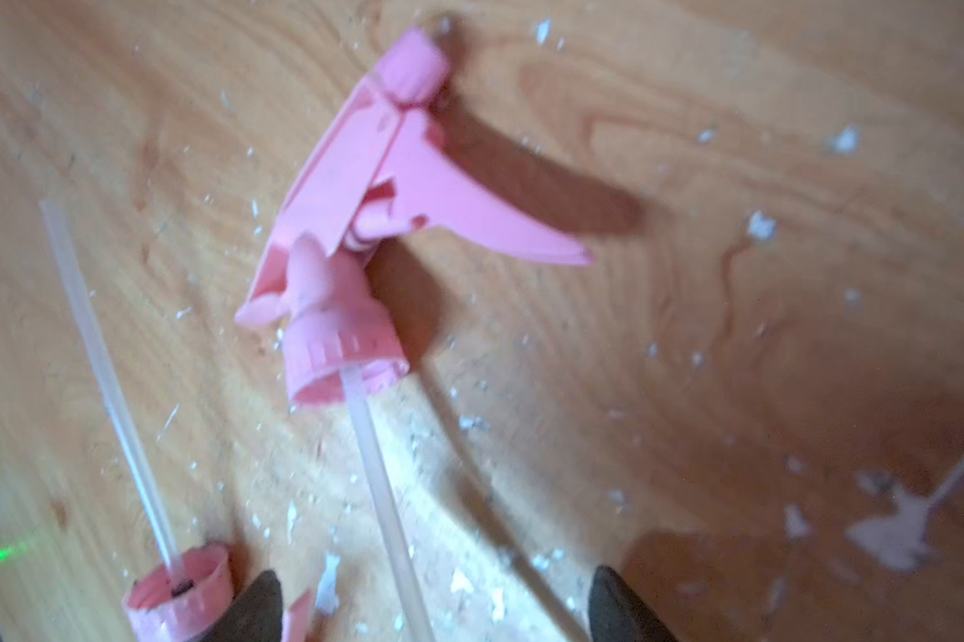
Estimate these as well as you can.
sideways move to the all-pink plastic trigger nozzle seen at (x=379, y=184):
1.5 cm to the left.
depth to the all-pink plastic trigger nozzle seen at (x=379, y=184):
10.3 cm.
